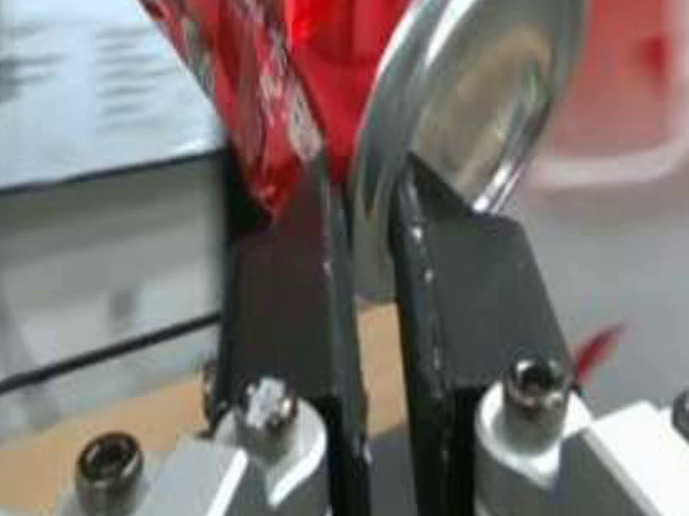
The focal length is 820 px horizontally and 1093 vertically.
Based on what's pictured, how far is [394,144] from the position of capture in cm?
13.8

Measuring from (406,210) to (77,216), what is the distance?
9.309ft

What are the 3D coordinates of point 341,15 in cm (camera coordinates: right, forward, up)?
(-0.1, 14.1, 3.2)

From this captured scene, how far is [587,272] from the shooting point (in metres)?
0.47

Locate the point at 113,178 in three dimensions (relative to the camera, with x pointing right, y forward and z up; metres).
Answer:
(-0.821, 2.835, 0.212)

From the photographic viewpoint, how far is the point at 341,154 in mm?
140

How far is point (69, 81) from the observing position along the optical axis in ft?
8.24

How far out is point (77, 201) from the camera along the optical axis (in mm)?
2796

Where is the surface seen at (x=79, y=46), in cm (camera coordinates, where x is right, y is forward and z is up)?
(-84.9, 252.5, 50.9)

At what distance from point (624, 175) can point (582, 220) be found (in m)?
0.03

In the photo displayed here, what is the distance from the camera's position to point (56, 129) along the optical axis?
249.5cm

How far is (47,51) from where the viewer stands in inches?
96.72

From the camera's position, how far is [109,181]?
2862mm

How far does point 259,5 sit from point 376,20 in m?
0.03

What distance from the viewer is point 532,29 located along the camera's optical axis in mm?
153
